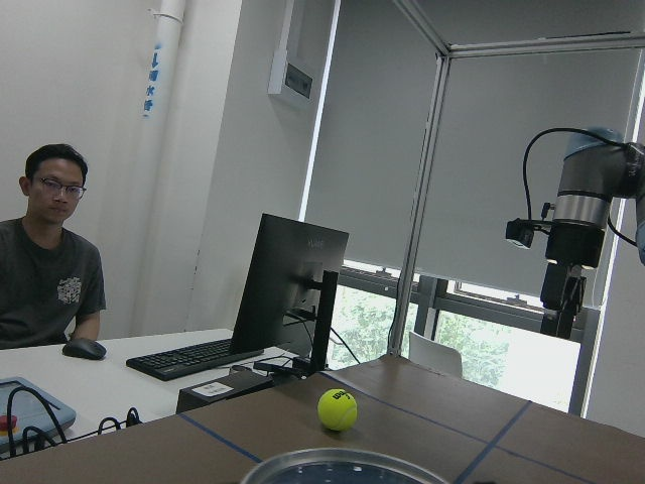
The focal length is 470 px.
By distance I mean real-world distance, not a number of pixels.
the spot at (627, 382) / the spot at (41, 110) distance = 2.97 m.
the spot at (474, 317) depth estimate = 2.71 m.
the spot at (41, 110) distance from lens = 2.16 m.
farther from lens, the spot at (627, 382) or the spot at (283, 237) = The spot at (627, 382).
